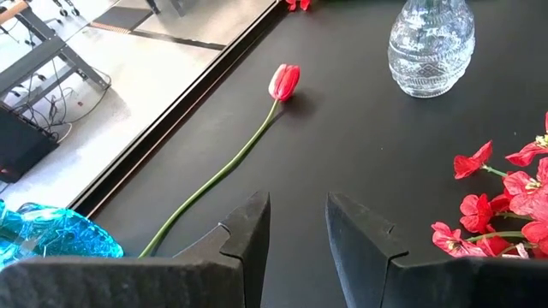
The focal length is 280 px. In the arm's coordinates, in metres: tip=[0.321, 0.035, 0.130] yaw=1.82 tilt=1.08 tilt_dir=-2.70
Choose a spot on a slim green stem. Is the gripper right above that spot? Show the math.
Slim green stem: pixel (485, 167)
Spot straight below the gripper: (350, 290)
Gap right in the picture: about 0.116 m
Gap up in the picture: about 0.072 m
Picture right, in the arm's axes = (cos(yaw), sin(yaw)) = (cos(1.82), sin(1.82)) = (-0.247, 0.969)
Picture up, in the arm's axes = (-sin(yaw), cos(yaw)) = (-0.969, -0.247)
Move = gap right * picture right + gap up * picture up = 0.116 * (-0.247, 0.969) + 0.072 * (-0.969, -0.247) = (-0.098, 0.095) m
New position = tip + move = (0.321, 0.035) + (-0.098, 0.095) = (0.223, 0.130) m
Length of the move = sqrt((-0.098)^2 + 0.095^2) = 0.136 m
Lined up (within 0.02 m)? 0.136 >= 0.02, so no
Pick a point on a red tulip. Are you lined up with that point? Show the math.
Red tulip: pixel (284, 81)
Spot straight below the gripper: (350, 290)
Gap right in the picture: about -0.036 m
Gap up in the picture: about 0.232 m
Picture right, in the arm's axes = (cos(yaw), sin(yaw)) = (cos(1.82), sin(1.82)) = (-0.247, 0.969)
Picture up, in the arm's axes = (-sin(yaw), cos(yaw)) = (-0.969, -0.247)
Move = gap right * picture right + gap up * picture up = -0.036 * (-0.247, 0.969) + 0.232 * (-0.969, -0.247) = (-0.216, -0.092) m
New position = tip + move = (0.321, 0.035) + (-0.216, -0.092) = (0.105, -0.057) m
Length of the move = sqrt((-0.216)^2 + (-0.092)^2) = 0.235 m
Lined up (within 0.02 m)? 0.235 >= 0.02, so no
